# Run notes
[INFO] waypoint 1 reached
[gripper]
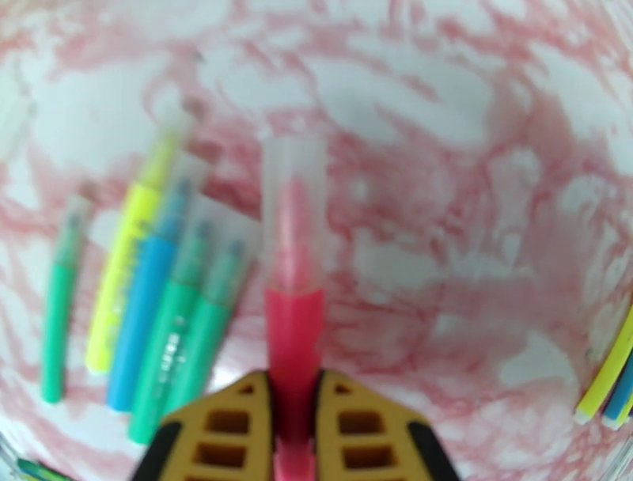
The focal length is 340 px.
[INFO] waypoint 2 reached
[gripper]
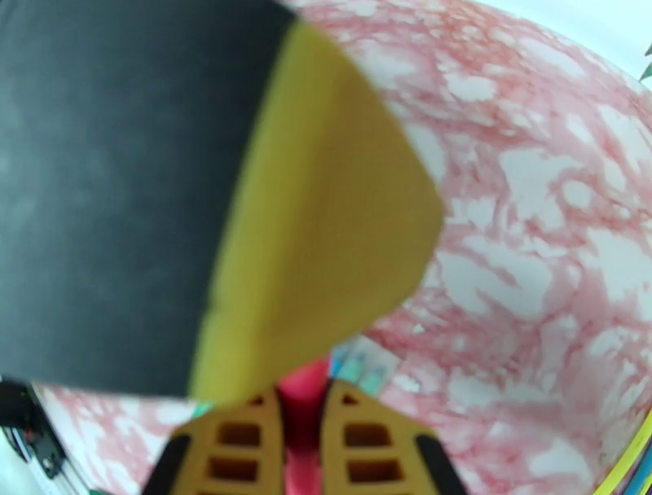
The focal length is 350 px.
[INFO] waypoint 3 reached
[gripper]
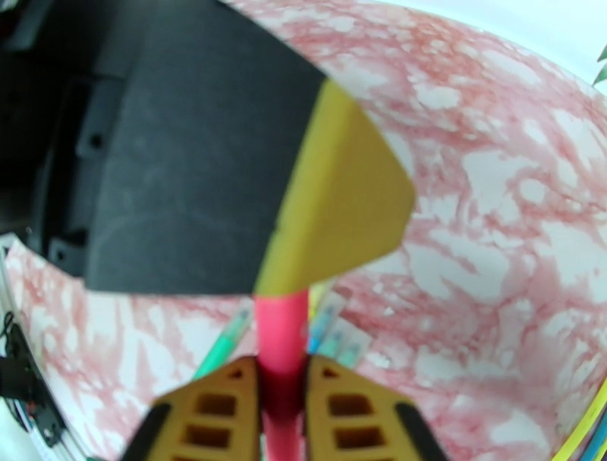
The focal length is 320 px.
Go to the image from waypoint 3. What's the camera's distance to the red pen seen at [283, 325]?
7.5 cm

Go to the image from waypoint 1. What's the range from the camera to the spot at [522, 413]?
11.9 cm

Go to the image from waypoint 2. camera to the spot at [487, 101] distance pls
25.0 cm

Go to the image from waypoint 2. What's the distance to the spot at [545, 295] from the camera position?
18.4 cm

